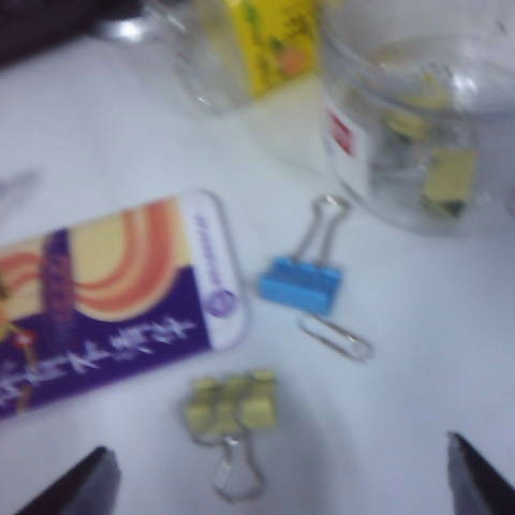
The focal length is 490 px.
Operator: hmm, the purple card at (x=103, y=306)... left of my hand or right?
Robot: Left!
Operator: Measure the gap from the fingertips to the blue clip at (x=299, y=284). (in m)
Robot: About 0.075 metres from the blue clip at (x=299, y=284).
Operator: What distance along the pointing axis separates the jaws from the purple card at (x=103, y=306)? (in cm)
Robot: 7.6 centimetres.
